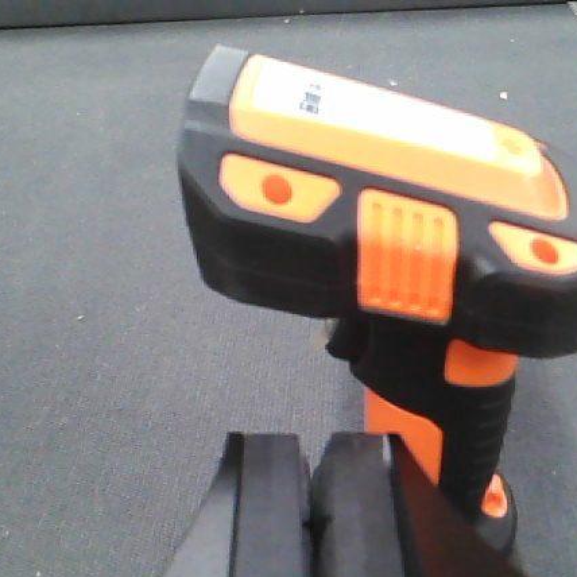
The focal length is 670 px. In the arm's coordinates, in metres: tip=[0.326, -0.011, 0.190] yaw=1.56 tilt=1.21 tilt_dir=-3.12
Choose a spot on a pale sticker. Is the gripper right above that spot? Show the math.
Pale sticker: at (368, 113)
Going straight down, the gripper lands at: (316, 470)
Gap right in the image ≈ 0.014 m
Gap up in the image ≈ 0.072 m
Image right, in the arm's axes = (cos(yaw), sin(yaw)) = (cos(1.56), sin(1.56)) = (0.011, 1.000)
Image up, in the arm's axes = (-sin(yaw), cos(yaw)) = (-1.000, 0.011)
Move = gap right · image right + gap up · image up = 0.014 · (0.011, 1.000) + 0.072 · (-1.000, 0.011) = (-0.072, 0.015) m
New position = tip + move = (0.326, -0.011) + (-0.072, 0.015) = (0.254, 0.004) m
Distance to move = √((-0.072)² + 0.015²) = 0.074 m
Lined up (within 0.02 m)? 0.074 ≥ 0.02, so no
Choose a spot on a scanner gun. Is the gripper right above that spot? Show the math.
Scanner gun: at (403, 204)
Going straight down, the gripper lands at: (316, 470)
Gap right in the image ≈ 0.019 m
Gap up in the image ≈ 0.047 m
Image right, in the arm's axes = (cos(yaw), sin(yaw)) = (cos(1.56), sin(1.56)) = (0.011, 1.000)
Image up, in the arm's axes = (-sin(yaw), cos(yaw)) = (-1.000, 0.011)
Move = gap right · image right + gap up · image up = 0.019 · (0.011, 1.000) + 0.047 · (-1.000, 0.011) = (-0.047, 0.020) m
New position = tip + move = (0.326, -0.011) + (-0.047, 0.020) = (0.279, 0.009) m
Distance to move = √((-0.047)² + 0.020²) = 0.051 m
Lined up (within 0.02 m)? 0.051 ≥ 0.02, so no
